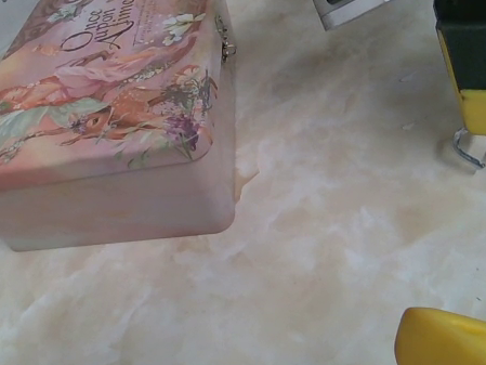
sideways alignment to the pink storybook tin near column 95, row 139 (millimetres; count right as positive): -49
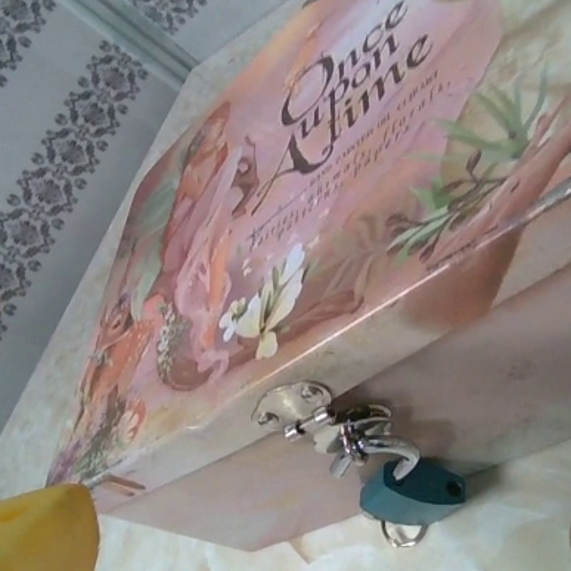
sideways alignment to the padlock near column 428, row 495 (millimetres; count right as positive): 27
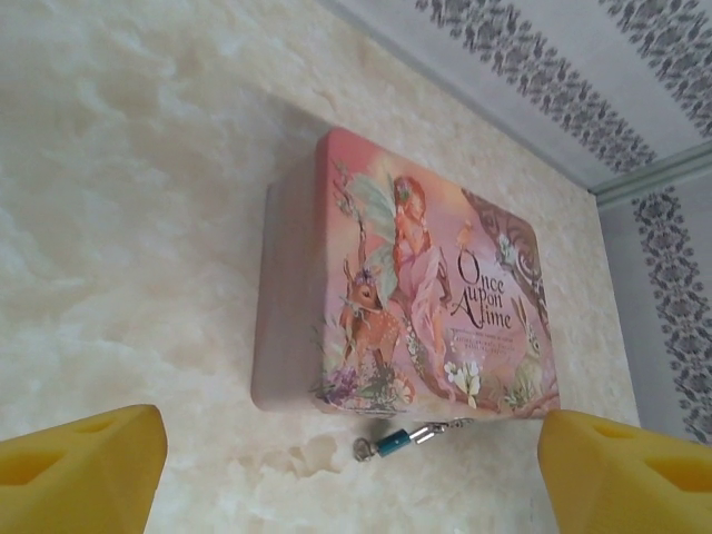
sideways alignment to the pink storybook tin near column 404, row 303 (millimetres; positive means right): 33
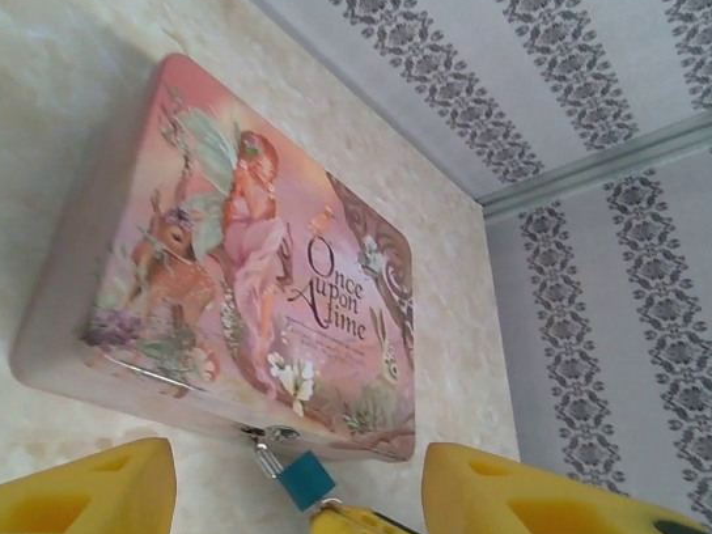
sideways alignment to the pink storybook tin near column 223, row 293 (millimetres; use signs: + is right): -38
